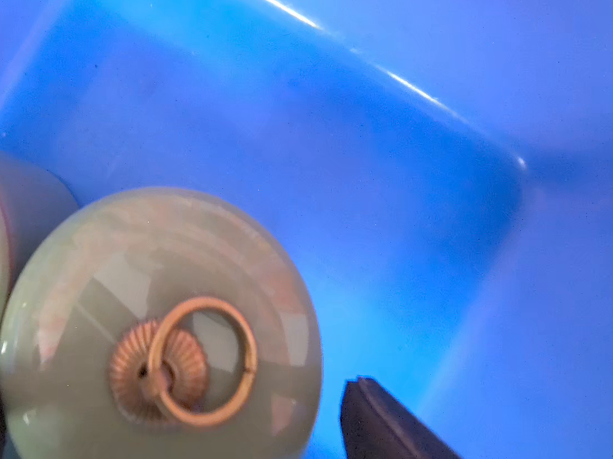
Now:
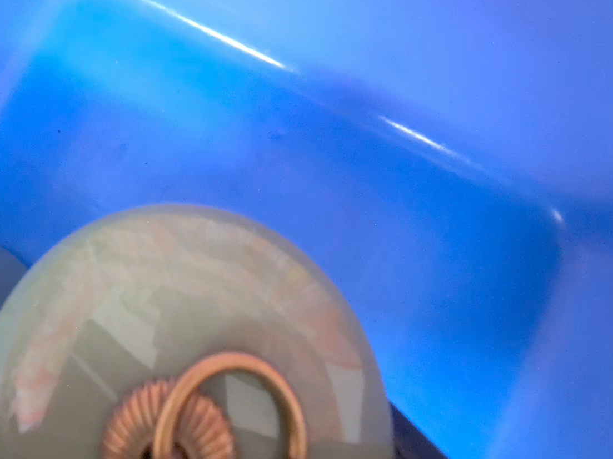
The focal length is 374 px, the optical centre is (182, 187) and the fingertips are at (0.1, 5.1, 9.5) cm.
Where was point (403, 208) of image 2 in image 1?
[399, 154]
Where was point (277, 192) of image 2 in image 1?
[290, 135]
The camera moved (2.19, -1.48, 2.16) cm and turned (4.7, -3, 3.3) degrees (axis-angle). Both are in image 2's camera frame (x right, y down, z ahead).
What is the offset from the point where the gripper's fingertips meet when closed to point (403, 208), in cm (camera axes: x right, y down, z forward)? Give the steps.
Match in image 1: (399, 154)
Lens distortion: small, but non-square pixels can throw off triangulation
Depth by eye ≈ 15.3 cm
Right of the camera = (x - centre x) * depth / focal length = (403 - 182) * 15.3 / 374 = 9.0 cm
Down from the camera = (y - centre y) * depth / focal length = (208 - 187) * 15.3 / 374 = 0.9 cm
From the fingertips = (right, down, depth) - fingertips = (9.0, 0.9, 15.3) - (0.1, 5.1, 9.5) = (8.9, -4.2, 5.8) cm
Would the fingertips close on that exact spot? no
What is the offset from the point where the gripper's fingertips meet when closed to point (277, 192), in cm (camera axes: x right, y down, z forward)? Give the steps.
Match in image 1: (290, 135)
Lens distortion: small, but non-square pixels can throw off triangulation
Depth by eye ≈ 16.0 cm
Right of the camera = (x - centre x) * depth / focal length = (277 - 182) * 16.0 / 374 = 4.1 cm
Down from the camera = (y - centre y) * depth / focal length = (192 - 187) * 16.0 / 374 = 0.2 cm
From the fingertips = (right, down, depth) - fingertips = (4.1, 0.2, 16.0) - (0.1, 5.1, 9.5) = (4.0, -4.9, 6.5) cm
Would the fingertips close on that exact spot? no
